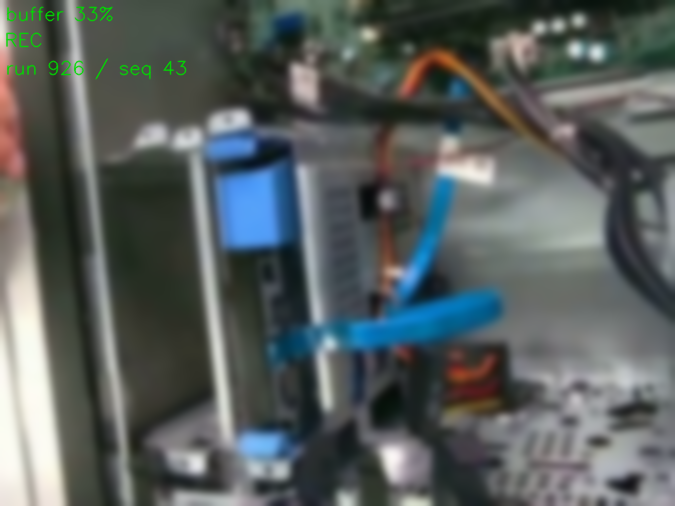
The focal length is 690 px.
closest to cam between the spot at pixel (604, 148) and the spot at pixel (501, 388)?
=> spot at pixel (501, 388)
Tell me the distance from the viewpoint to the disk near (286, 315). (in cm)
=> 25.0
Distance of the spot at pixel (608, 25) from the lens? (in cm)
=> 31.1
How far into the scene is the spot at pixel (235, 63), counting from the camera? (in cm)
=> 39.2
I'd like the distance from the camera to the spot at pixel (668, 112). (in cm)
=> 31.7
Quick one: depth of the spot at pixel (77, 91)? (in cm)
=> 25.4
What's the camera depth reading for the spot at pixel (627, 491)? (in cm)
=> 23.1
